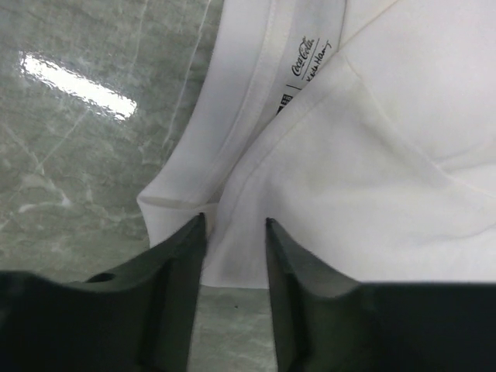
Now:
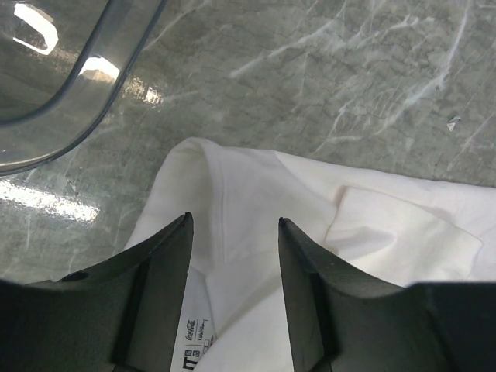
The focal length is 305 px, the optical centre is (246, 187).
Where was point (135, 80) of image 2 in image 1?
out of view
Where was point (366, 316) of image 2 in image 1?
on the gripper
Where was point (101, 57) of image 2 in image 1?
out of view
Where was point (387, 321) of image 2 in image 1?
on the gripper
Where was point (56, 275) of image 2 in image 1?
[128, 9]
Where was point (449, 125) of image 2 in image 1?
out of view
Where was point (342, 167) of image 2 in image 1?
out of view
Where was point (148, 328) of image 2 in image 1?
on the gripper
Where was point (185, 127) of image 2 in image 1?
out of view
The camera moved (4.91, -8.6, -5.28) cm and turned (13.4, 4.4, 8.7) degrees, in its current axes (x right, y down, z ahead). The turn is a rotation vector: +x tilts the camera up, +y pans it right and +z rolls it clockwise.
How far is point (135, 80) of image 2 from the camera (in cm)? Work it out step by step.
In image 1: out of view, so can't triangulate
Depth by eye ≈ 17.4 cm
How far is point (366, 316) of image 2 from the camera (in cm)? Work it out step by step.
In image 1: it moves with the camera, so can't triangulate
Depth by eye ≈ 4.6 cm
